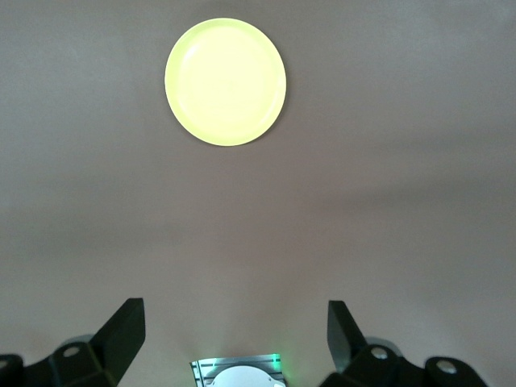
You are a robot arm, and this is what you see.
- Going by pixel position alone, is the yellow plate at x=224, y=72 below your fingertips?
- No.
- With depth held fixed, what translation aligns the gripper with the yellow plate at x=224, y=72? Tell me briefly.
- 4.1 cm to the left and 20.9 cm up, roughly.
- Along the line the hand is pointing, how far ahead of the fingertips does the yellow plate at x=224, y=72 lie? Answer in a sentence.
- It's 34.2 cm.
